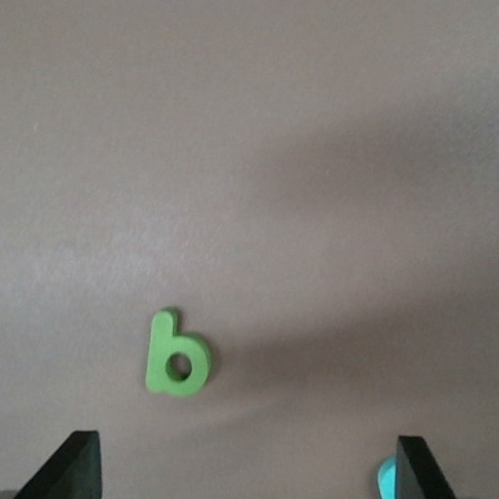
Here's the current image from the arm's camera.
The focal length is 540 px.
Query: Where does the green letter at (x=165, y=344) sit laterally compared with the fingertips?
Result: Best guess: 0.036 m to the left.
Query: Which vertical adjustment, up or down in the camera picture, aims the jaws straight at the green letter at (x=165, y=344)?
Result: Nudge it up.
Query: tcp to the green letter at (x=165, y=344) along the approach axis, how far
Result: 0.048 m or so.
